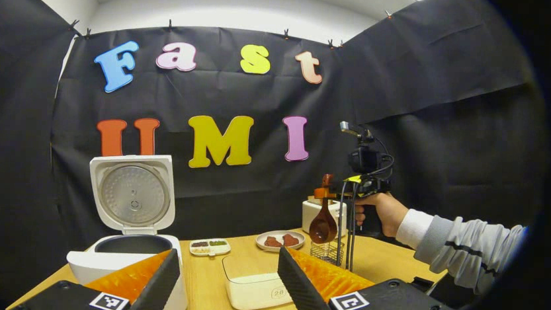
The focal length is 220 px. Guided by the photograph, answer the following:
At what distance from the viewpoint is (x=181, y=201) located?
907 millimetres

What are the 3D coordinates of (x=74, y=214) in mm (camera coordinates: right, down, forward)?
(-915, 317, 606)

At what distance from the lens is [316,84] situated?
3.971ft

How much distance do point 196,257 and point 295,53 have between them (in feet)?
4.26

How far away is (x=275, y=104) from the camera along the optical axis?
1101 mm

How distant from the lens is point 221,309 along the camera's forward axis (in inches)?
12.80

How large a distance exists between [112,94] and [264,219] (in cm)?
107.5

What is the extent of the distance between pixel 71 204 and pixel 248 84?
1.14 metres

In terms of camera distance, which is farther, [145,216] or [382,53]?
[382,53]

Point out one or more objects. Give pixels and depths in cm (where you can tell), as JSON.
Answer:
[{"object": "white rice box", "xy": [256, 291], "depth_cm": 33.5}, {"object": "wire chopstick holder", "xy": [329, 251]}, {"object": "rice cooker", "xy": [131, 249], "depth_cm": 38.7}]

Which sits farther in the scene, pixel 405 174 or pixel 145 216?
pixel 405 174

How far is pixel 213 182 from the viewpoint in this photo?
983 millimetres

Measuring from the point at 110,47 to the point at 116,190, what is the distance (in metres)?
0.96

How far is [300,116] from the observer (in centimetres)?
116.6

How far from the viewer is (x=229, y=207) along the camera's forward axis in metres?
1.01

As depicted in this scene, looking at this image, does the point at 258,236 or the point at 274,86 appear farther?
the point at 274,86

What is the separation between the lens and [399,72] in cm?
98.2

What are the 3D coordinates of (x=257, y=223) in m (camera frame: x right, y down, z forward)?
(-0.086, 0.411, 1.070)
